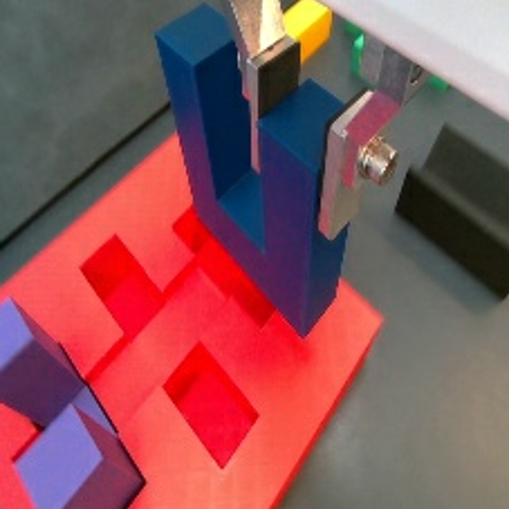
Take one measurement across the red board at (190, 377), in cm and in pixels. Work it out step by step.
Physical size: about 23.1 cm
Edges: (46, 252), (297, 469)
Apparent size = sqrt((297 - 46)^2 + (469 - 252)^2) = 332 px
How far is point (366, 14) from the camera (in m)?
0.076
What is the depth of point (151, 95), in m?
0.416
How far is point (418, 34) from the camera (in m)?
0.070
